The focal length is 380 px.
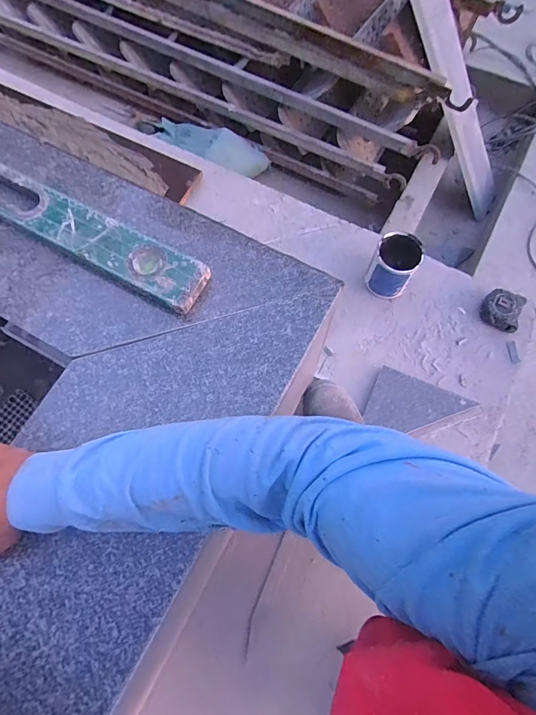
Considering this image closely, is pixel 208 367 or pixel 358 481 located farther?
pixel 208 367

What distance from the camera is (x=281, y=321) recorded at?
0.422 metres

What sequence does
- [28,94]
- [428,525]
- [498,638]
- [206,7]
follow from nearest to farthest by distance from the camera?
1. [498,638]
2. [428,525]
3. [28,94]
4. [206,7]

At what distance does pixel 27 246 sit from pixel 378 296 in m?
0.721

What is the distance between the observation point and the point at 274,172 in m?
2.058

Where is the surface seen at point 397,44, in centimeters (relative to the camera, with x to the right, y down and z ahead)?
(48.1, -116.4, 142.6)

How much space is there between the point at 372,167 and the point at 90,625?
198.5 cm

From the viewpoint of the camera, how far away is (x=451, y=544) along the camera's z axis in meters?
0.193

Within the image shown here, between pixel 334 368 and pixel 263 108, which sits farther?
pixel 263 108

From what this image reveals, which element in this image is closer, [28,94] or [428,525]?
[428,525]

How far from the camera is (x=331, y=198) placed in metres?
2.004

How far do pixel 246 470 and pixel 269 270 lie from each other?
0.792 ft

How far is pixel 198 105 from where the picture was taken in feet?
6.643

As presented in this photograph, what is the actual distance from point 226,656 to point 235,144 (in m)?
2.018

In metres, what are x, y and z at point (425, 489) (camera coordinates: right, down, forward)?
(0.093, 0.078, 0.227)

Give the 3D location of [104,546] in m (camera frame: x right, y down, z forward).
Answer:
(-0.151, 0.174, 0.352)

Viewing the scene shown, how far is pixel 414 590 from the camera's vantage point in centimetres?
20.1

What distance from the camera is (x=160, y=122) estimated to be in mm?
2132

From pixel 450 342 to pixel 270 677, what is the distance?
2.508 ft

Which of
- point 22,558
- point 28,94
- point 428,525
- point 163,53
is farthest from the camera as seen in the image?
point 163,53

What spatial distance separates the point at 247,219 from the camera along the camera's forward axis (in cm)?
102.7

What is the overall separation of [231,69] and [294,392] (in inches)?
70.78

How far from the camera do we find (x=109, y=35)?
2032 millimetres
